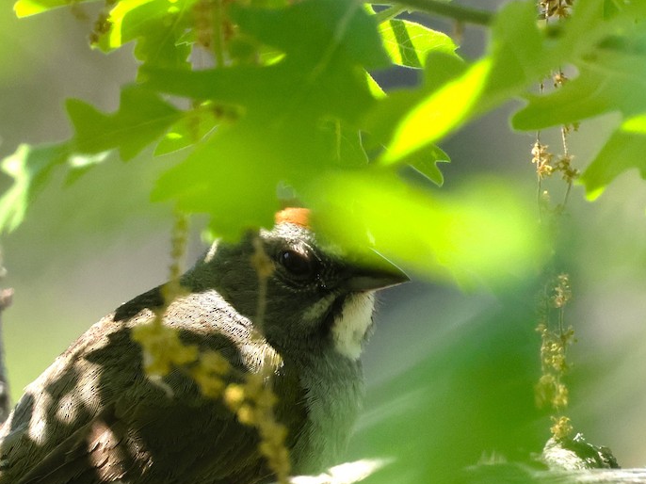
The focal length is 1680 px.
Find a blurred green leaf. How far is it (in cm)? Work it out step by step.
Location: (276, 111)
Endpoints: (189, 210), (363, 11)
Size in pixels = √((363 − 189)² + (210 − 11)²) = 264 px
Physical size ≈ 6.3 cm
Depth = focal length × physical size ÷ size in pixels = 1680 × 6.3 ÷ 264 = 40.1 cm
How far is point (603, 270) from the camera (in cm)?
32.5
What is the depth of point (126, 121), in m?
0.42
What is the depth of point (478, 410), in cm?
31.5
